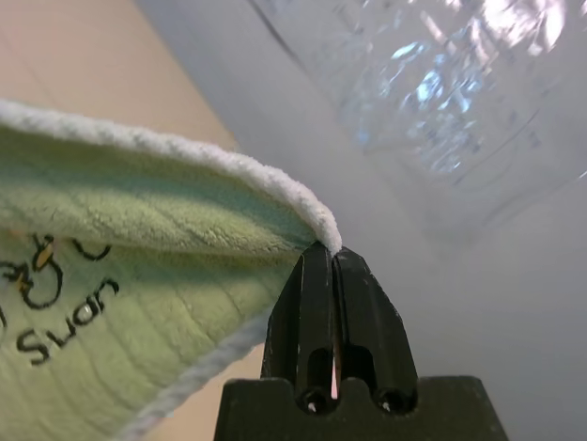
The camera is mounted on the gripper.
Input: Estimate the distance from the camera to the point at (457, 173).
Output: Around 78.7 centimeters
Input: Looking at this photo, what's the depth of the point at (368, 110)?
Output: Around 79.8 centimeters
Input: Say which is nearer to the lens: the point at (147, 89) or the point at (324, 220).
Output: The point at (324, 220)
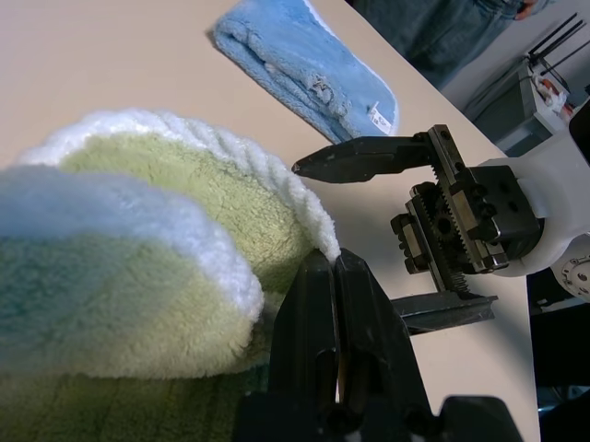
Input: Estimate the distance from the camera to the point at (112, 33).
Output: Around 23.6 centimeters
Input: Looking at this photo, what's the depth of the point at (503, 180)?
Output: Around 17.5 centimeters
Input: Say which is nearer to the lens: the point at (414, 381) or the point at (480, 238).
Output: The point at (414, 381)
